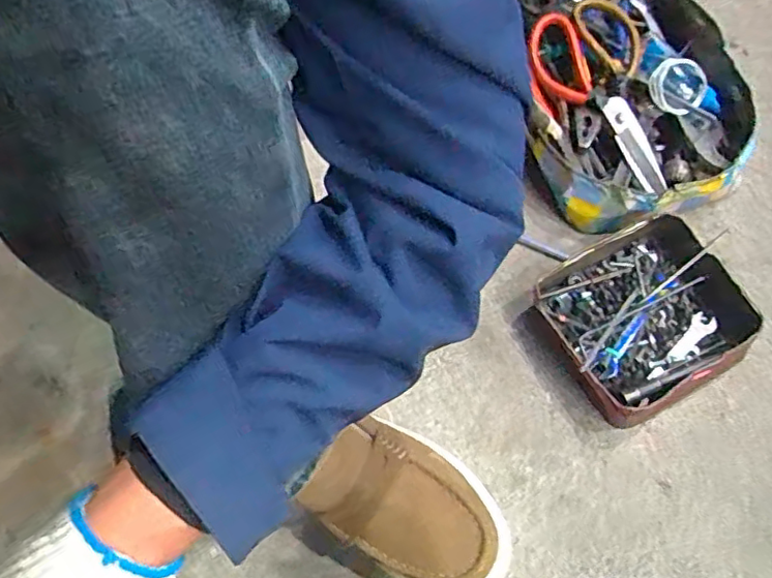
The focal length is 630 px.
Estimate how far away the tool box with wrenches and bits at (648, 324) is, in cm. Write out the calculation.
Edge pixels: (566, 368), (720, 261)
Real size ≈ 17.7 cm
Size in pixels = √((720 − 566)² + (368 − 261)²) = 188 px
Distance = focal length × real size ÷ size in pixels = 630 × 17.7 ÷ 188 = 59.3 cm
